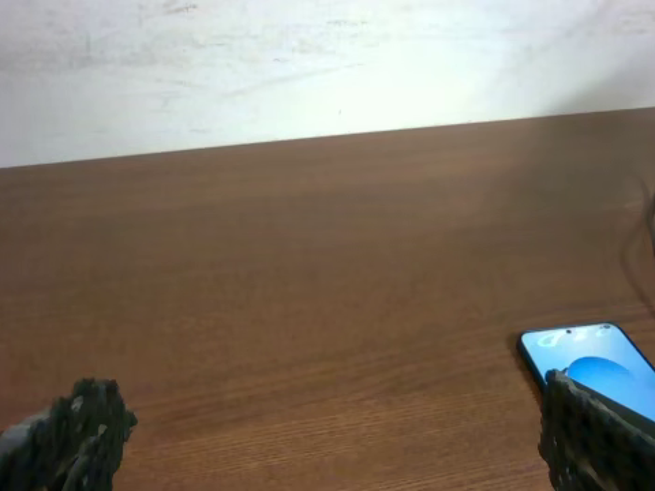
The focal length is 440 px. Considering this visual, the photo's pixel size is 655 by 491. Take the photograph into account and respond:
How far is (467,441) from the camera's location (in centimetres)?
25.5

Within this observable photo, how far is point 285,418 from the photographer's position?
27.2cm

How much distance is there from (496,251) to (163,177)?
15.09 inches

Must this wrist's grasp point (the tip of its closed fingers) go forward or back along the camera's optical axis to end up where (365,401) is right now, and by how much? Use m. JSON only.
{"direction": "forward", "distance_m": 0.183}

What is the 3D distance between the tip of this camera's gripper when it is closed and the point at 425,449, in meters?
0.185

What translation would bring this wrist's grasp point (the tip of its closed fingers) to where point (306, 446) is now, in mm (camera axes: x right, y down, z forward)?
(-13, 83, 161)

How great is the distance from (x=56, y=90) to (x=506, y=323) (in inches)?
21.72

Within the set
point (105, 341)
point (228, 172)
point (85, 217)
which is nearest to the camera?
point (105, 341)

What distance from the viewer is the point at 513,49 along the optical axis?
0.590 m

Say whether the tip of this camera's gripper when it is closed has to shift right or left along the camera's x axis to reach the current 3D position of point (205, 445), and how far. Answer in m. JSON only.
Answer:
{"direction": "left", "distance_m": 0.072}

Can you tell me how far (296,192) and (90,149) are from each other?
0.951 feet

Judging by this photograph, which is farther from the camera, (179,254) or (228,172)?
(228,172)

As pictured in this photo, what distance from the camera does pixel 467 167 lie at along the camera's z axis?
21.00 inches

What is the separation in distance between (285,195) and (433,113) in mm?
273

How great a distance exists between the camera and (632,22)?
595 millimetres

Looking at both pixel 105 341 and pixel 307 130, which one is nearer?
pixel 105 341

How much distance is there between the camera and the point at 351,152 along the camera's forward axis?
574 millimetres

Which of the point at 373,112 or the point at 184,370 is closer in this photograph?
the point at 184,370

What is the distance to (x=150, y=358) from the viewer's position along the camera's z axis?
1.027 feet

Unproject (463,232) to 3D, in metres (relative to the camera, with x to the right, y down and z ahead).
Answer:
(0.130, -0.012, 0.423)

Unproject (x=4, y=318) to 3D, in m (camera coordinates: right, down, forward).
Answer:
(-0.252, 0.057, 0.348)

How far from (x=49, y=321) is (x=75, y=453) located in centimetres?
31.6

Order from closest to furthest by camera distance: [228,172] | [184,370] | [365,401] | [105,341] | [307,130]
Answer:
[365,401] < [184,370] < [105,341] < [228,172] < [307,130]

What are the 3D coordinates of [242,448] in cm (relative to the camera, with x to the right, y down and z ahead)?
(-4.9, 11.7, 25.6)

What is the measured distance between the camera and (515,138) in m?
0.596

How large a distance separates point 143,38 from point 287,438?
1.541 feet

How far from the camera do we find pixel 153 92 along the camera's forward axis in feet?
1.789
